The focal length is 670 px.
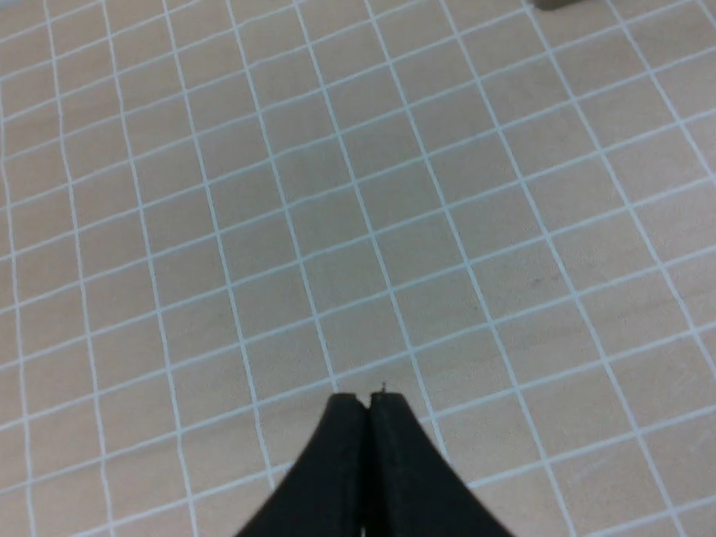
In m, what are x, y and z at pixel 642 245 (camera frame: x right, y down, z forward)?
(0.157, -0.013, 0.374)

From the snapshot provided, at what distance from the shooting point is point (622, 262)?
373mm

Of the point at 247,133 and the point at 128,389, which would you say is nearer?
the point at 128,389

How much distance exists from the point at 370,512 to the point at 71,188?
433 millimetres

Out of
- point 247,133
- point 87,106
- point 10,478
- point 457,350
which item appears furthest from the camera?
point 87,106

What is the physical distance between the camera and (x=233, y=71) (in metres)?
0.478

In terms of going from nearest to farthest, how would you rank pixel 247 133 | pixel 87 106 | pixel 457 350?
1. pixel 457 350
2. pixel 247 133
3. pixel 87 106

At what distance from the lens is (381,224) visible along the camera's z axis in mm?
411

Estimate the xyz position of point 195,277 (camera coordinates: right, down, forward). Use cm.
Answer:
(-10.3, 0.5, 42.5)

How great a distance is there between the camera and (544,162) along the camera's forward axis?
40.3 cm

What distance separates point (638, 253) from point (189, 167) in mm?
288

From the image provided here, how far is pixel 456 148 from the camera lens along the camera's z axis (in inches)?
16.46

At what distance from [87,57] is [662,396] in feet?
1.496

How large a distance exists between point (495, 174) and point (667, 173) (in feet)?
0.312

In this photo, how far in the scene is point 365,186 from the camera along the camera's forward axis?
42.2 cm

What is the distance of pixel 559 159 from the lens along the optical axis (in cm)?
40.1

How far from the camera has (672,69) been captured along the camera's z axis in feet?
1.337

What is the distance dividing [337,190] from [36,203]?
21.7cm

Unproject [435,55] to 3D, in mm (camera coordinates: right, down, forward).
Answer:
(51, -140, 445)

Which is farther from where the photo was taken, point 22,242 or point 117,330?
point 22,242

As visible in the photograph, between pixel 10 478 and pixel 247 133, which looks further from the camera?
pixel 247 133

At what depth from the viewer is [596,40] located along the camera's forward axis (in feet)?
1.394

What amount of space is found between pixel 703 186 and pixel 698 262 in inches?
1.80
